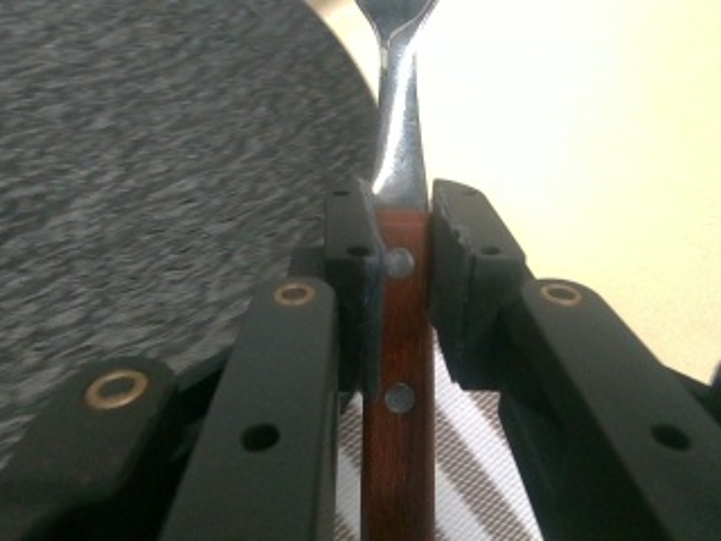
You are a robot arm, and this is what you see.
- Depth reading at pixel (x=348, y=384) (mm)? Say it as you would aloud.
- eighty-nine millimetres
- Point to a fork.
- (x=399, y=327)
